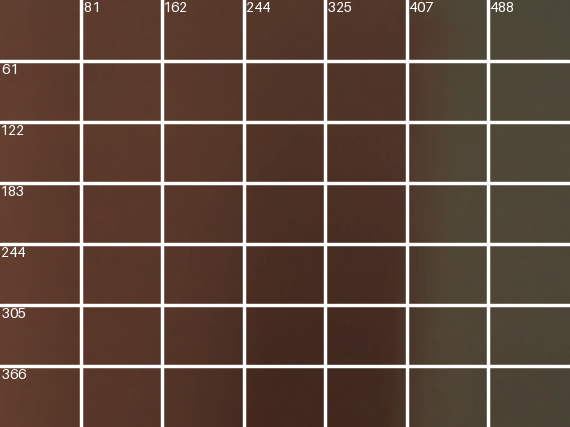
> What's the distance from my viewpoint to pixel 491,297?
0.174 m
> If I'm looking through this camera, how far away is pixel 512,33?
0.177 m
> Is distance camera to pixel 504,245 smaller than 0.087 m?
No
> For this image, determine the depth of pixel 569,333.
0.180 m
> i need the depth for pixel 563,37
0.181 m
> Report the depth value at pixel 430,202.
0.170 m
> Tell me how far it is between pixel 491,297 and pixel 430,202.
0.026 m
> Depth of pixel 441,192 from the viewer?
0.171 m
